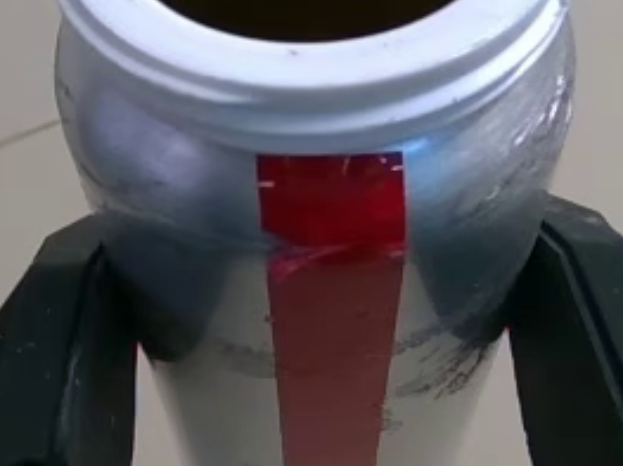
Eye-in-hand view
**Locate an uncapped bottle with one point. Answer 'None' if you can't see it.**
(467, 202)

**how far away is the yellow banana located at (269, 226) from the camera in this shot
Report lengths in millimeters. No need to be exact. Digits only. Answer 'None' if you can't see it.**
None

